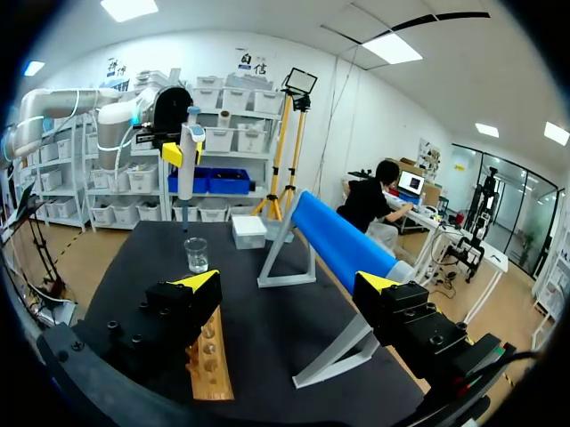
camera-to-spot at pixel (x=291, y=129) minus camera-to-pipette at pixel (x=188, y=160)? Measure in metres. A rough figure will do.

2.1

camera-to-spot at pixel (x=337, y=75) minus camera-to-white tip box at pixel (x=250, y=231)? Measure in metres. A rough figure will do.

1.6

camera-to-spot at pixel (x=379, y=224) minus camera-to-spot at pixel (x=162, y=108)? Measure in metres. A rough figure will do.

1.4

camera-to-spot at pixel (x=297, y=141) minus camera-to-spot at pixel (x=207, y=148)? Measure in metres. A rough figure will do.

0.4

How far is the pipette at pixel (x=188, y=160) from the spot at pixel (x=337, y=75)? Measure in metres. A rough figure will do.

2.9

Length of the straight line joining the white tip box at pixel (x=250, y=231) and the spot at pixel (x=273, y=86)? Measure in metres. A rough figure will do.

2.2

How much distance separates the camera from the spot at pixel (x=273, y=86)? Measure in metres. A rough figure will do.

2.1

